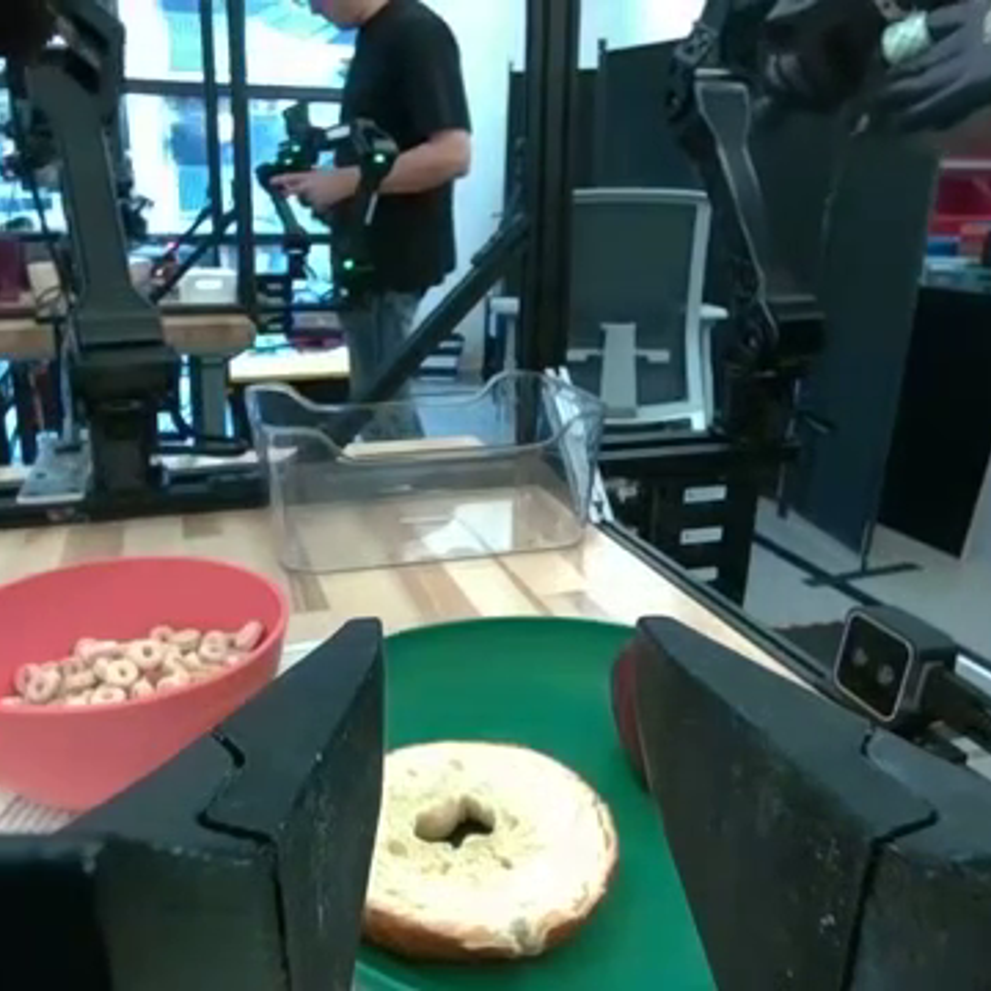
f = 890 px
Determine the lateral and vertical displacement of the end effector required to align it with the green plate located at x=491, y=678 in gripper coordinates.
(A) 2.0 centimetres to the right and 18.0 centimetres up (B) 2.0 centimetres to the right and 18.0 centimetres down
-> B
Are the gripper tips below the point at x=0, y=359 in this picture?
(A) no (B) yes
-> B
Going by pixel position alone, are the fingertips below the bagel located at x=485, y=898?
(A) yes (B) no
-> B
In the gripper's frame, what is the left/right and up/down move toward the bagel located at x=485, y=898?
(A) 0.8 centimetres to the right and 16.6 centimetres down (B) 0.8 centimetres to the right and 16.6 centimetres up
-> A
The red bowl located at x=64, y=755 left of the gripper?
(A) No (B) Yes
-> B
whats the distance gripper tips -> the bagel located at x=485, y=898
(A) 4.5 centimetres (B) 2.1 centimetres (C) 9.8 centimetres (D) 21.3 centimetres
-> D
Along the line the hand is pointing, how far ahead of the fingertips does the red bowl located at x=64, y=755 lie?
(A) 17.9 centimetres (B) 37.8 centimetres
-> A
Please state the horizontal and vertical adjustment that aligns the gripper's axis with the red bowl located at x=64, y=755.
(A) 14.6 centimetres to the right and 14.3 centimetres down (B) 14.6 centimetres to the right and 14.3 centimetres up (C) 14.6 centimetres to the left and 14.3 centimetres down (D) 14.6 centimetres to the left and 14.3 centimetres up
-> C
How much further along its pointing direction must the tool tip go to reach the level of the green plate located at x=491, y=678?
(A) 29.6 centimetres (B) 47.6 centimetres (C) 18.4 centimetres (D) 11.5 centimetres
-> A
